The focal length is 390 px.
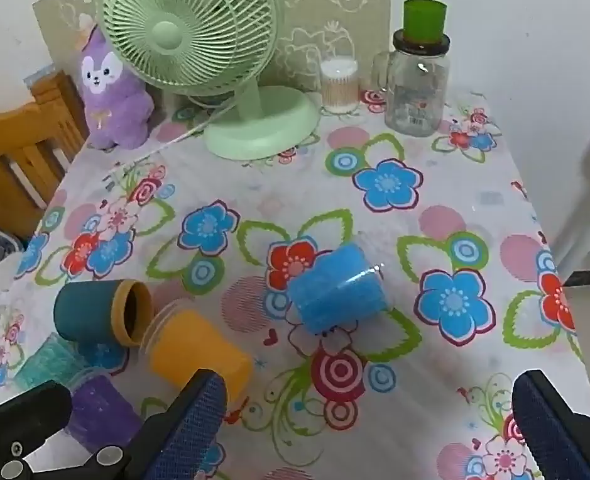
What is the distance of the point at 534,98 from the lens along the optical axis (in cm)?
57.2

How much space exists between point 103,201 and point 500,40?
2.170ft

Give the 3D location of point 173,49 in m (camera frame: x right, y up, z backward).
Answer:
(-0.135, 0.198, -0.358)

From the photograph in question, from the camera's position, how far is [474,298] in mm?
347

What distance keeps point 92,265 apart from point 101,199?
0.404ft

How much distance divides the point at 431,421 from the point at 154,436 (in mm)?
270

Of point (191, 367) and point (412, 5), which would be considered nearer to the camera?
point (191, 367)

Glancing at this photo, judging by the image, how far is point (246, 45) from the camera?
0.363 metres

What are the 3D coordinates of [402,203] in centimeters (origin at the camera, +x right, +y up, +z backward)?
(12.3, 4.3, -43.4)

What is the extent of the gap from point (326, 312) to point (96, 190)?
0.432 meters

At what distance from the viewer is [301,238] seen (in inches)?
16.72

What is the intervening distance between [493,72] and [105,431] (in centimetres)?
71.8

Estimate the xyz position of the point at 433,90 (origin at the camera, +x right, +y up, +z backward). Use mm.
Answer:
(171, 196, -449)

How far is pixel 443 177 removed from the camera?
45.3cm

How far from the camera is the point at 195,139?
0.577 metres

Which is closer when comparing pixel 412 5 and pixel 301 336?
pixel 301 336

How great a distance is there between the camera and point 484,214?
0.409 metres

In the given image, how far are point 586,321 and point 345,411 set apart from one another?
3.741ft

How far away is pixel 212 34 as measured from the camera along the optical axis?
34.1cm

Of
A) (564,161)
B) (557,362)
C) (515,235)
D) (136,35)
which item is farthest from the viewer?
(564,161)

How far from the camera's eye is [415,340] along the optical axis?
1.086 feet

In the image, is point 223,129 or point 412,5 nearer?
point 412,5

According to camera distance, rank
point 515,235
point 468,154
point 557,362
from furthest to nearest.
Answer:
1. point 468,154
2. point 515,235
3. point 557,362
